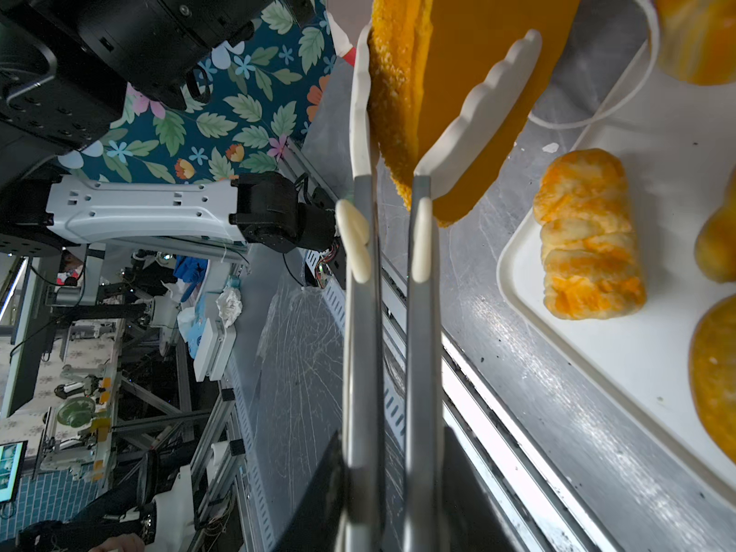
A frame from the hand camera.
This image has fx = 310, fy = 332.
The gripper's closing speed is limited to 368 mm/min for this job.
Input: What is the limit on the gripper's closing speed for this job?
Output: The gripper's closing speed is limited to 368 mm/min.
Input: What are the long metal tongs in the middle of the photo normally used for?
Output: They are normally used for gripping and picking up food.
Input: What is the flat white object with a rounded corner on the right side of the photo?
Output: A white tray
Input: How far does the spot at pixel (x=646, y=128) sit from the braided roll at (x=588, y=233)?
Output: It comes to 9.4 cm.
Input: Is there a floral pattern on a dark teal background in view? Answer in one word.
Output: Yes
Input: Report the depth value at the spot at pixel (x=168, y=218).
Output: The spot at pixel (x=168, y=218) sits about 39.0 cm away.
